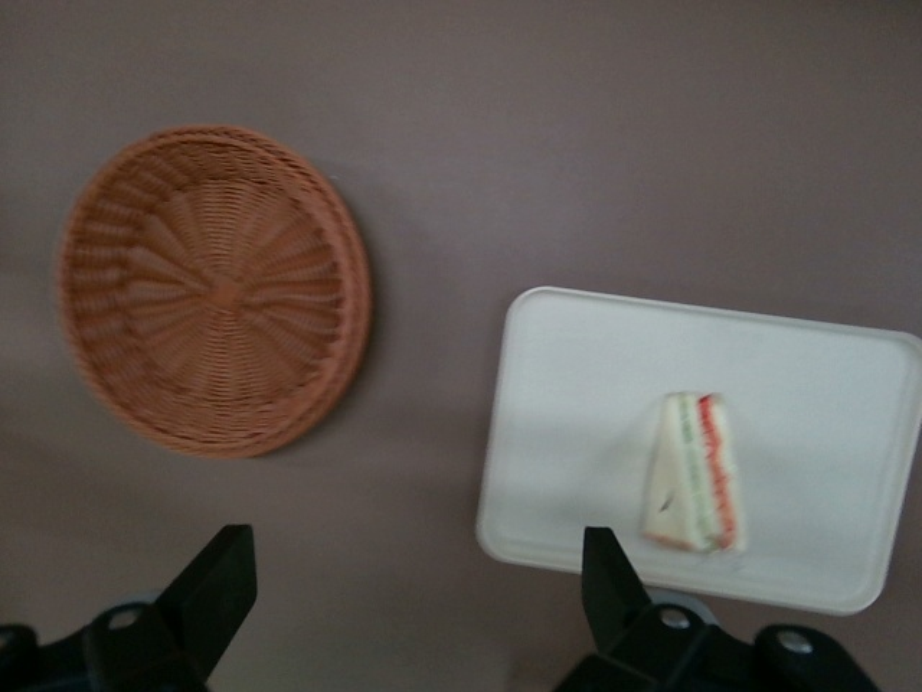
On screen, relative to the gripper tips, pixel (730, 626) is lower.
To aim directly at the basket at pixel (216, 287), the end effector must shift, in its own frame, up.
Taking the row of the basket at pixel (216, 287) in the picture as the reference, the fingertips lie below it.
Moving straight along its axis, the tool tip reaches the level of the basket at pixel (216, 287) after 38.3cm.
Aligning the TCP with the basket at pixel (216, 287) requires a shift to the left.
